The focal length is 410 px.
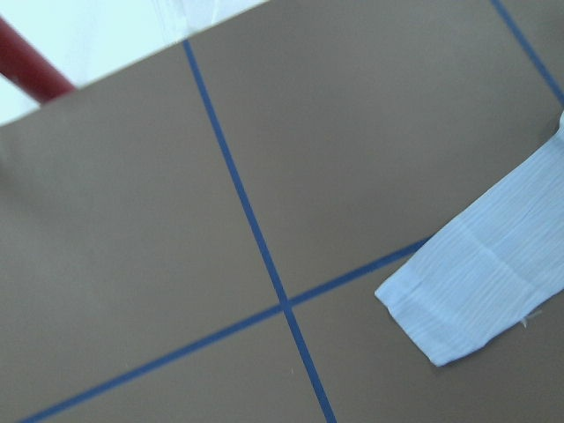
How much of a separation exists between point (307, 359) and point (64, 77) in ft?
2.011

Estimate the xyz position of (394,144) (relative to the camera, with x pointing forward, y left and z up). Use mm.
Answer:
(510, -139, 86)

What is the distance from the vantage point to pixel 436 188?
488mm

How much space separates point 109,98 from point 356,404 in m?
0.521

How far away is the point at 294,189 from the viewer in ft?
1.688

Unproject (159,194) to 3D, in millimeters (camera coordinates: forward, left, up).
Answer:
(542, 162, 26)

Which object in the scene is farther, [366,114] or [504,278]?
[366,114]

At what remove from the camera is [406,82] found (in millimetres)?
531

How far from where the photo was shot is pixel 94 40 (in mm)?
760

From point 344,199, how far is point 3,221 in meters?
0.467

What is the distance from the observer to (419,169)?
0.497 metres

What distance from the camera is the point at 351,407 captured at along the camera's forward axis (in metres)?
0.440

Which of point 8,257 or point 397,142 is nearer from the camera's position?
point 397,142

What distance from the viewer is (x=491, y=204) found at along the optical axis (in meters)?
0.472

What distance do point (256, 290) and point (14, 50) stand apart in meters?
0.493

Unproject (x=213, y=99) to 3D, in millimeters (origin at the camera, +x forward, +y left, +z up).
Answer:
(568, 95, 159)

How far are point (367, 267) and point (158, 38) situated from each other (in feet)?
1.845

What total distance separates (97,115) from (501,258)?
561 mm

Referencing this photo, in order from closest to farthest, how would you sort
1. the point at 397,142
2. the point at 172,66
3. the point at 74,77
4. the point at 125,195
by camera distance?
1. the point at 397,142
2. the point at 125,195
3. the point at 172,66
4. the point at 74,77

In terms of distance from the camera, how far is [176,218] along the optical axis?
0.529 metres

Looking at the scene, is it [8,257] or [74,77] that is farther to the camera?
[74,77]

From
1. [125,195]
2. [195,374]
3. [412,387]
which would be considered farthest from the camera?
[125,195]

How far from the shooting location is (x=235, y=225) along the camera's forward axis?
0.514 meters
